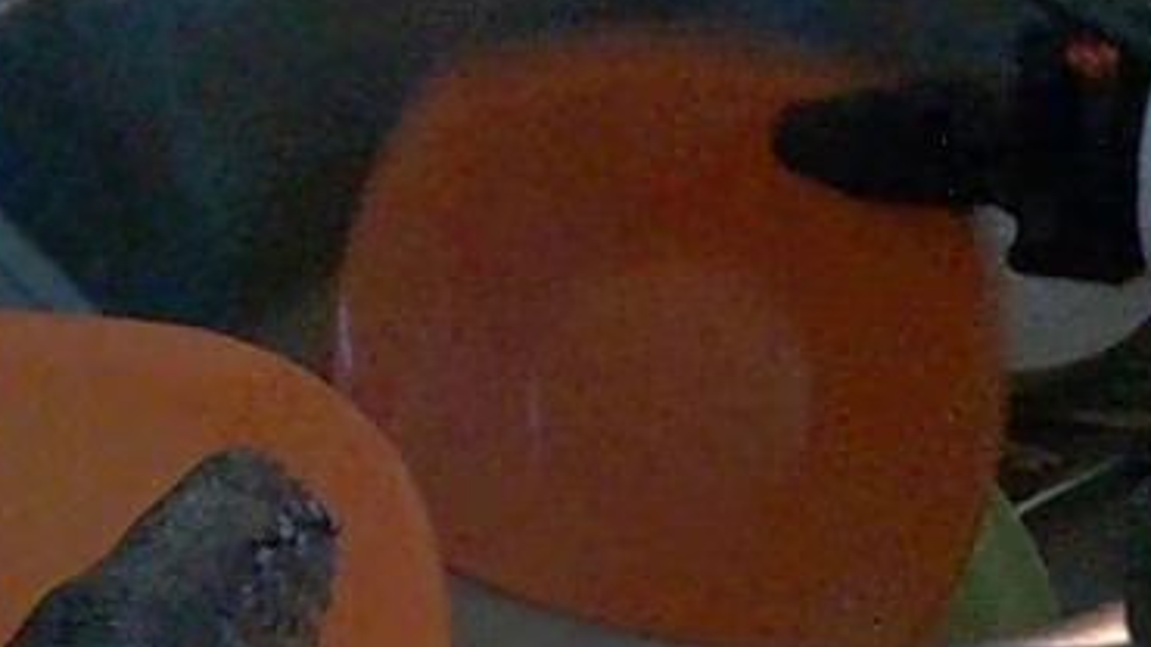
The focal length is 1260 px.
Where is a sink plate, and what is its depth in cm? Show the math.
Pixel: (664, 331)
Endpoints: (340, 288), (1003, 383)
Size in pixels = sqrt((1003 - 340)^2 + (383 - 288)^2) = 670 px
Physical size ≈ 15.0 cm
Depth = focal length * physical size / size in pixels = 1260 * 15.0 / 670 = 28.2 cm
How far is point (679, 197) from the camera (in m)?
0.318
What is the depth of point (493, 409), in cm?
29.3
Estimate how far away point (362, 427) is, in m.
0.191
